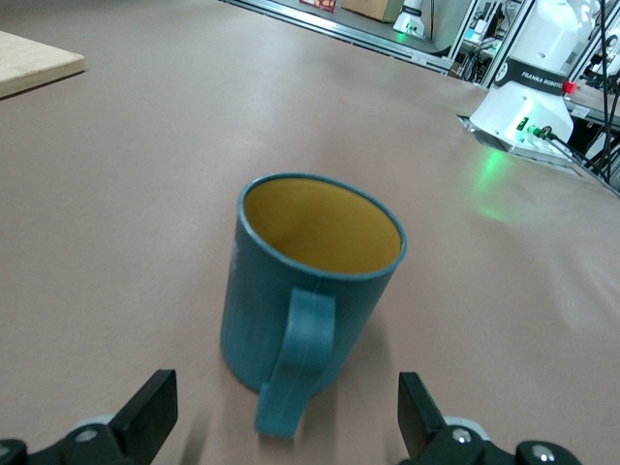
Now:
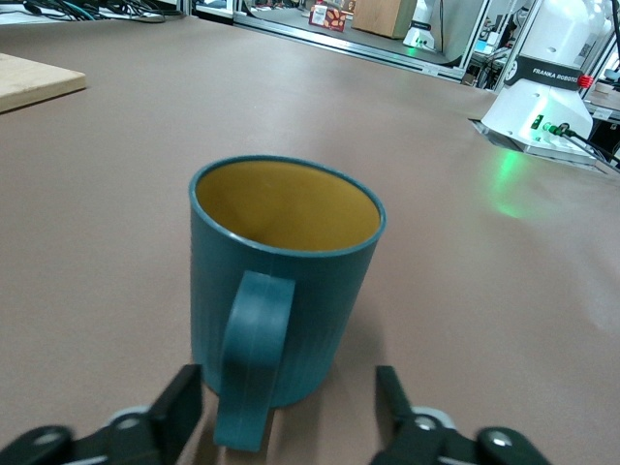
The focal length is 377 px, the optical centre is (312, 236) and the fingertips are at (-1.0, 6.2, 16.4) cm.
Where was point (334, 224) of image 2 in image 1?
[354, 236]
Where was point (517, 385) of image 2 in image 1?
[501, 378]
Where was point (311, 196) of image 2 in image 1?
[334, 210]
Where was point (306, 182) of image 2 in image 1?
[330, 198]
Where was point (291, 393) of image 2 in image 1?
[315, 387]
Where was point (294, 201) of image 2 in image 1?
[317, 214]
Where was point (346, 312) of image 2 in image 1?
[367, 319]
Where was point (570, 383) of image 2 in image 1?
[545, 376]
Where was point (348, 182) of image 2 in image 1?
[369, 201]
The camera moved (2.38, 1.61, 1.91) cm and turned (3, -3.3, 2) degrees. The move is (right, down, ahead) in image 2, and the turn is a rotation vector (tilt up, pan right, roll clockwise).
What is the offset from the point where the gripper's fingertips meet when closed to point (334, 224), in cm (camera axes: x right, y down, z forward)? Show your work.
Same point in image 1: (354, 236)
Lens distortion: small
Without the rotation = (354, 236) rotated by (-3, 3.3, -2) degrees = (377, 254)
Parallax in x = 377 − 334 = 43 px
Pixels from centre = 377 − 312 = 65 px
Depth = (focal length × move right − pixels from centre × move ahead) ÷ parallax = (377 × 2.38 − 65 × 1.91) ÷ 43 = (897.26 − 124.15) ÷ 43 = 773.11 ÷ 43 = 18.0 cm
Right of the camera = (x − centre x) × depth ÷ focal length = (334 − 312) × 18.0 ÷ 377 = 1.1 cm
Down from the camera = (y − centre y) × depth ÷ focal length = (224 − 236) × 18.0 ÷ 377 = -0.6 cm
From the fingertips = (right, down, depth) − fingertips = (1.1, -0.6, 18.0) − (-1.0, 6.2, 16.4) = (2.1, -6.8, 1.6) cm
Would closing now pinch that exact spot? no
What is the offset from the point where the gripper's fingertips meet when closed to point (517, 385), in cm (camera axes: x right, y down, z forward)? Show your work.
Same point in image 1: (501, 378)
Lens distortion: small
Without the rotation = (501, 378) rotated by (-3, 3.3, -2) degrees = (539, 399)
Parallax in x = 539 − 517 = 22 px
Pixels from centre = 539 − 312 = 227 px
Depth = (focal length × move right − pixels from centre × move ahead) ÷ parallax = (377 × 2.38 − 227 × 1.91) ÷ 22 = (897.26 − 433.57) ÷ 22 = 463.69 ÷ 22 = 21.1 cm
Right of the camera ≈ 11.7 cm
Down from the camera ≈ 8.4 cm
From the fingertips = (right, down, depth) − fingertips = (11.7, 8.4, 21.1) − (-1.0, 6.2, 16.4) = (12.7, 2.2, 4.7) cm
Would closing now pinch that exact spot? no
